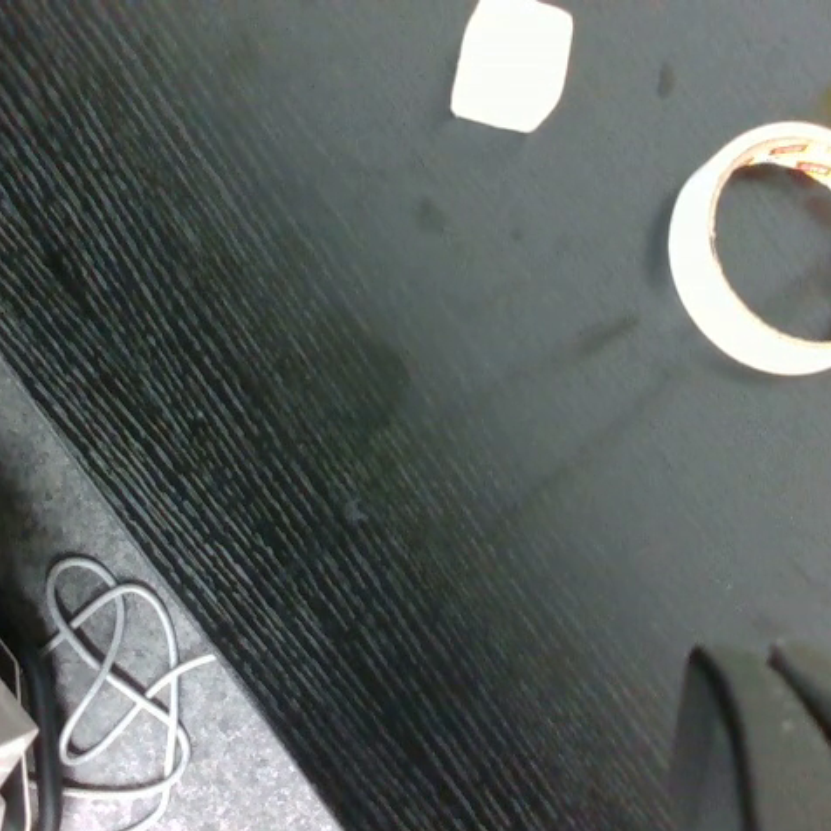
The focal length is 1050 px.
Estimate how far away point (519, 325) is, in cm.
38.5
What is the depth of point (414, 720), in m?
0.356
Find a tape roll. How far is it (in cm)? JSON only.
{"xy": [802, 147], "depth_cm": 40.8}
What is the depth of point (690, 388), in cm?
39.5
